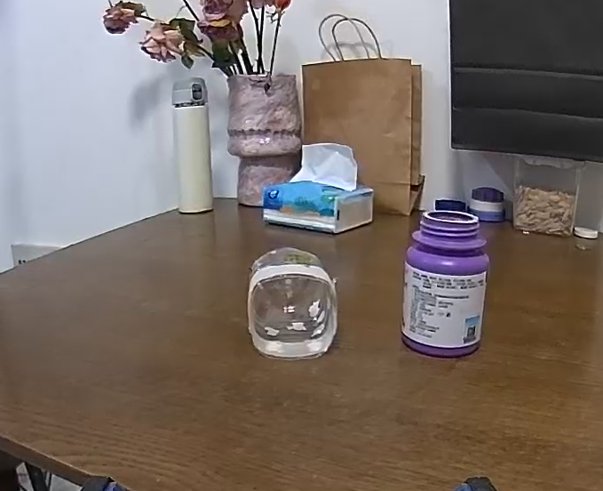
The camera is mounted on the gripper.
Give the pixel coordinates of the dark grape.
Not in this picture
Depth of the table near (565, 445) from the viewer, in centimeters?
27.3 centimeters
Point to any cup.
(294, 316)
